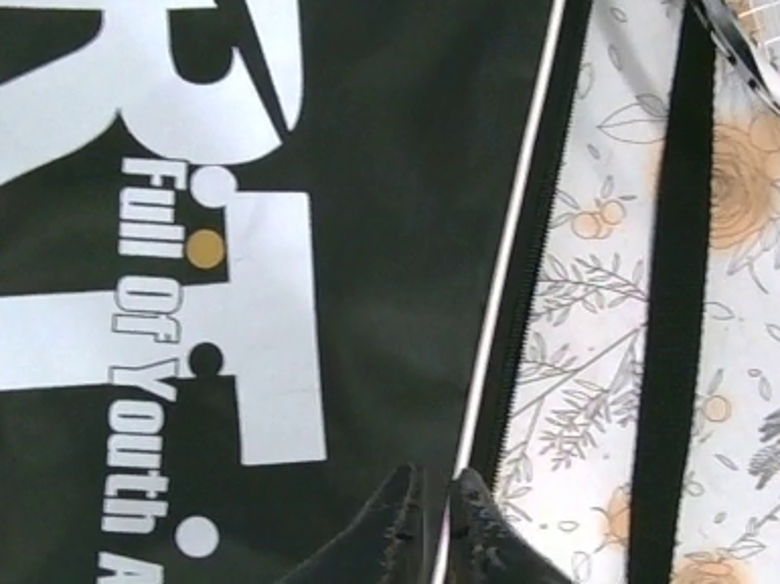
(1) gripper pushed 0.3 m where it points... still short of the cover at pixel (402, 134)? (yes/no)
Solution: No
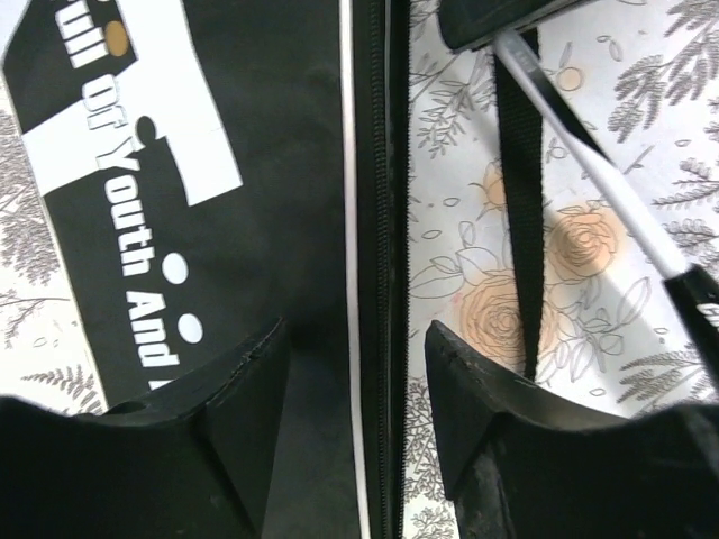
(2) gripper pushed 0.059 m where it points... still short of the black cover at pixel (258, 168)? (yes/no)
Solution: No
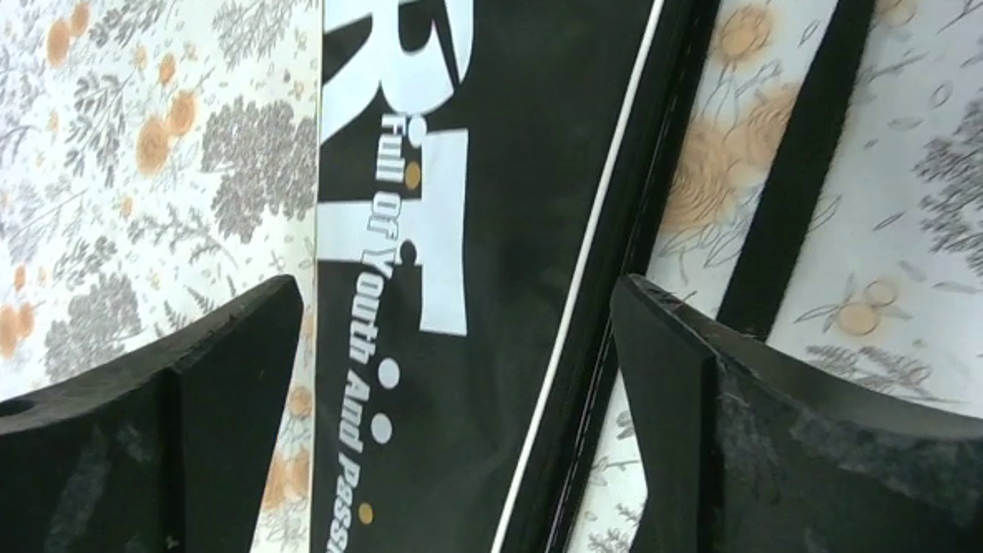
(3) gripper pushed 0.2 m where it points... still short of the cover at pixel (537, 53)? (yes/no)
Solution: No
